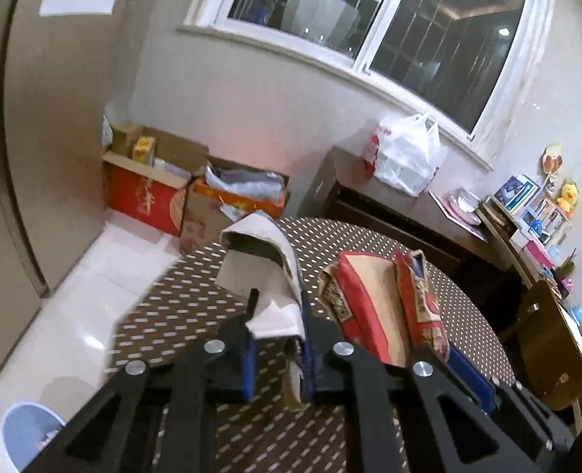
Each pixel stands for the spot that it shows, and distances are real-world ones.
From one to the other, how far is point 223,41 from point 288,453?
122.3 cm

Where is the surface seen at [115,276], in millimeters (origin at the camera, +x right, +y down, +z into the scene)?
(-712, 165, 877)

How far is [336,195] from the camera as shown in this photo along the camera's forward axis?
750 millimetres

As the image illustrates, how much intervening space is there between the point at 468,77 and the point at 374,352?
1.379 metres

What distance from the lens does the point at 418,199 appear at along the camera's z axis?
3.114 feet

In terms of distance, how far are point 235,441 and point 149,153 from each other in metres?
1.165

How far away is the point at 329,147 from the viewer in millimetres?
1074

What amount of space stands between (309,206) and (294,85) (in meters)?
0.513

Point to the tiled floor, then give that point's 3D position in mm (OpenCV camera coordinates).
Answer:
(79, 306), at (-780, 266, 705)

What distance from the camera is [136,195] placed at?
1051 mm

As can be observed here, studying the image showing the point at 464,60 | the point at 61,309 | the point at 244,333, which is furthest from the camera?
the point at 464,60

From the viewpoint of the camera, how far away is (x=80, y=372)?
0.548m

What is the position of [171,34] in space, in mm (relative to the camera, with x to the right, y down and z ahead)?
(-519, -899, 807)

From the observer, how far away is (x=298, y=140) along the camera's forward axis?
3.521 ft

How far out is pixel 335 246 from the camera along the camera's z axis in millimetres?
357

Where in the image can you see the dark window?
[426, 43]

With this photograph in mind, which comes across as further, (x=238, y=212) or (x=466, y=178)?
(x=466, y=178)

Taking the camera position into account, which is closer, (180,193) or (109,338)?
(109,338)

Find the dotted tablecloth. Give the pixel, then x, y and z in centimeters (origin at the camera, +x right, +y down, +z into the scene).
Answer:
(176, 311), at (-9.5, 6.3, 19.7)

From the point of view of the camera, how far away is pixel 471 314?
0.366 meters
